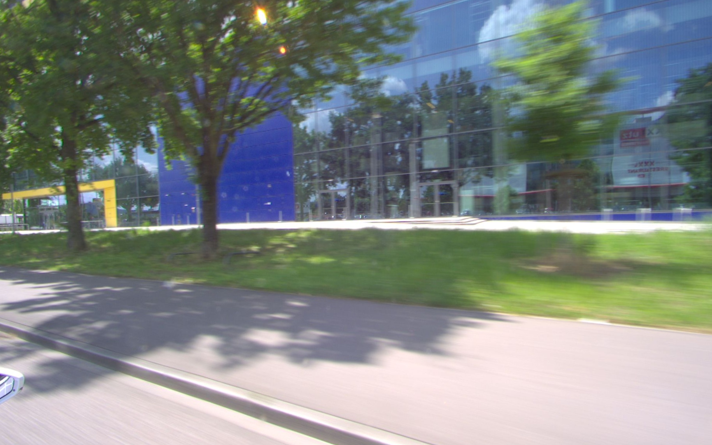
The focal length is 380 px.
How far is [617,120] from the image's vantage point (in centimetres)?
682

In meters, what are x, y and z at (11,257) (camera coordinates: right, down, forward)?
(-13.07, 1.28, 14.69)

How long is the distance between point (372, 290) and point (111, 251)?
42.3 feet

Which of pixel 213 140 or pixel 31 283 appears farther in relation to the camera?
pixel 213 140

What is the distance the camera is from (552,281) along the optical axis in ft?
20.1

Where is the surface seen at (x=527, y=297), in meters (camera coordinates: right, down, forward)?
(2.48, 1.04, 5.47)

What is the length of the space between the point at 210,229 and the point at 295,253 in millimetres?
2850

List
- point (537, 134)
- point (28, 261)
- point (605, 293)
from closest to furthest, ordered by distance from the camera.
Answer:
point (605, 293) < point (537, 134) < point (28, 261)

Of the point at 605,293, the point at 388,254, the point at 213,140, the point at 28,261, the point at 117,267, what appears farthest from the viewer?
the point at 28,261

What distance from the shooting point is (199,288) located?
7676mm

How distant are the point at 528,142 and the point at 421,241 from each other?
416cm

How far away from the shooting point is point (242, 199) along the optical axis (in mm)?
33306

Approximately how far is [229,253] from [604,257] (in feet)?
31.9

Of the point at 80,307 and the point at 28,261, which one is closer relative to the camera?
the point at 80,307

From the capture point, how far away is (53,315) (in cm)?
604

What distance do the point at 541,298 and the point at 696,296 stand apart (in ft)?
6.66

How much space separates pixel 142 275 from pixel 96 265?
125 inches

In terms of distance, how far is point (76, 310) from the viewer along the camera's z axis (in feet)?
20.8

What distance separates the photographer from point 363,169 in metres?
38.9

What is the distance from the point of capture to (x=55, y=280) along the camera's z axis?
31.2ft

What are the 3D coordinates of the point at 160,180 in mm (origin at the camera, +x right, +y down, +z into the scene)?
(-19610, -4068, 38582)

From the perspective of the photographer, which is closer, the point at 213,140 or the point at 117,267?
the point at 117,267

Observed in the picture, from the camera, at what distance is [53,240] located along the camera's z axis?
2049 cm
